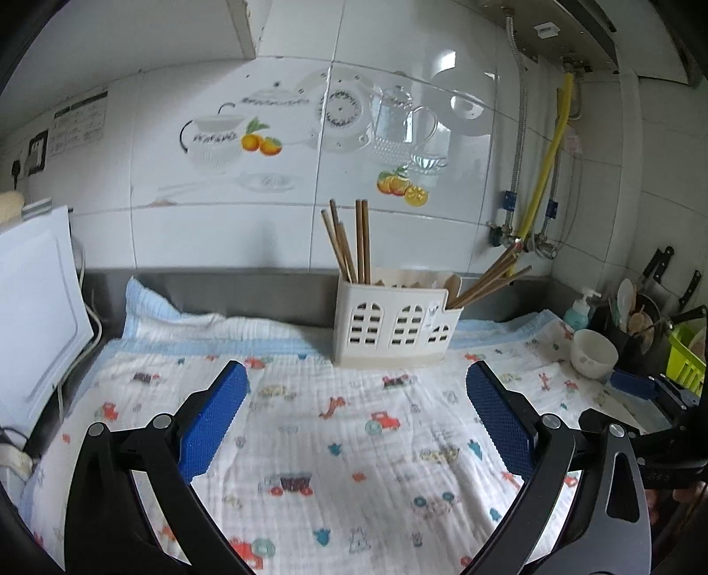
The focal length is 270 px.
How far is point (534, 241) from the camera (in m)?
0.544
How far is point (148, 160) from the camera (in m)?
0.313
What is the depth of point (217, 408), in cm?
8.0
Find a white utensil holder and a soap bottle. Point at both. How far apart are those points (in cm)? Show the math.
White utensil holder: pixel (384, 326), depth ≈ 38.3 cm
Soap bottle: pixel (576, 316), depth ≈ 48.6 cm
Offset in the image plane ≈ 47.8 cm
Depth offset = 48.6 - 38.3 = 10.3 cm
Distance = √(offset in the image plane² + depth offset²) = √(47.8² + 10.3²) = 48.9 cm
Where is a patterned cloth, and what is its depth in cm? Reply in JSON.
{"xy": [335, 470], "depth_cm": 24.2}
